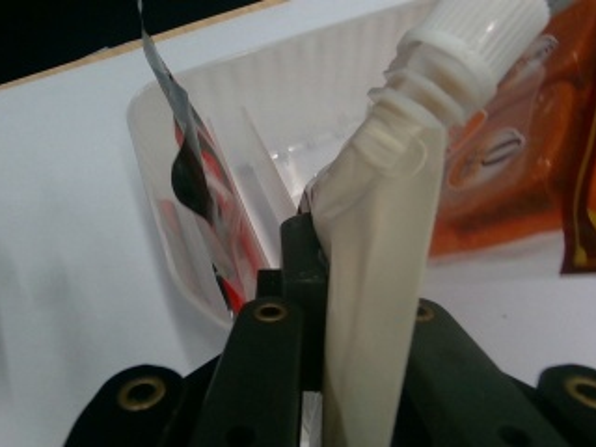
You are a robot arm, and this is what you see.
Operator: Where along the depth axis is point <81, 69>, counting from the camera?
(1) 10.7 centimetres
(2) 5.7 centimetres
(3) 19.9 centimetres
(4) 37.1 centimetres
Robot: 4
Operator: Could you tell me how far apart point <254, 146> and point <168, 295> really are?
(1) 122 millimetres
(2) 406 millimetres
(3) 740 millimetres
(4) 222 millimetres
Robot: 1
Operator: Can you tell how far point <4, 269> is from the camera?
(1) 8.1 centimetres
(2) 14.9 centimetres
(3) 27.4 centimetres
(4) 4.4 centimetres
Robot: 3
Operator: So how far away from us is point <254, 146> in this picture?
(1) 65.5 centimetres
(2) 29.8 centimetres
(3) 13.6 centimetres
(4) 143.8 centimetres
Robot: 2
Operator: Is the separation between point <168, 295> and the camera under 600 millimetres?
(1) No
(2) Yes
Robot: 2
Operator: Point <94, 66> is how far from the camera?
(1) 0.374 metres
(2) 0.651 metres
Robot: 1
